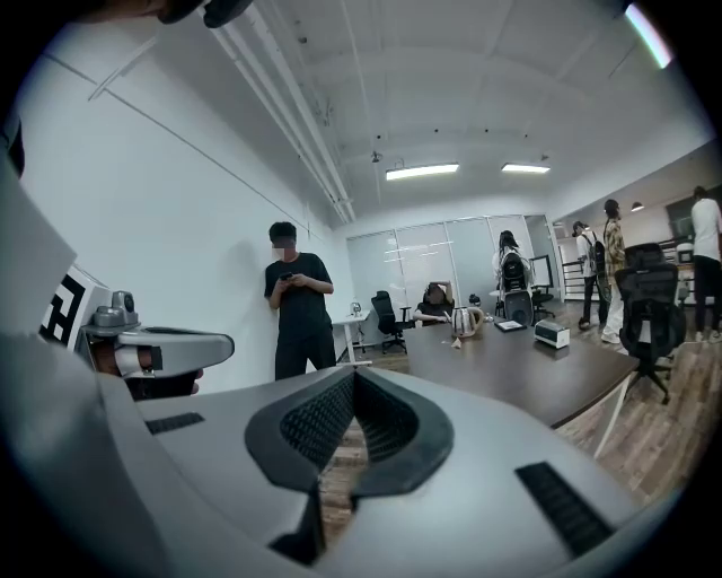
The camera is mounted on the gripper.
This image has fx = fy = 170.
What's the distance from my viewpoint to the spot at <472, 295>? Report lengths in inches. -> Roughly 49.8in from the viewpoint.
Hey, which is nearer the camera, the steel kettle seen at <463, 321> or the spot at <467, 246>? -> The steel kettle seen at <463, 321> is closer.
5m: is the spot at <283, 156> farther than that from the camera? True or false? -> false
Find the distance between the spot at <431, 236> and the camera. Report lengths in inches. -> Maybe 137.0in.
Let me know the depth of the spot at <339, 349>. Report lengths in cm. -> Its depth is about 284.2cm.
